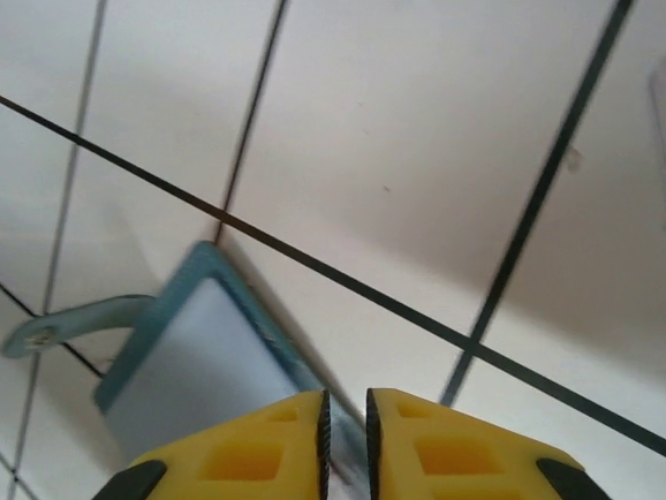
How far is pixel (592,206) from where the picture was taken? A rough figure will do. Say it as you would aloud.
Four inches.
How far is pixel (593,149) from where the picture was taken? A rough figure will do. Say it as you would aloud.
Four inches.
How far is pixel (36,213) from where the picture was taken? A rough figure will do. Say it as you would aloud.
Nine inches.
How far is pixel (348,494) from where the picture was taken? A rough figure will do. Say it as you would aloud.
Six inches.
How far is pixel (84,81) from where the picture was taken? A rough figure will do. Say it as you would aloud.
Eight inches.
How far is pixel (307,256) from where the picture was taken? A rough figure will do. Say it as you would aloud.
Six inches.
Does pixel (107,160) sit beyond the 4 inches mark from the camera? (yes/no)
Yes.
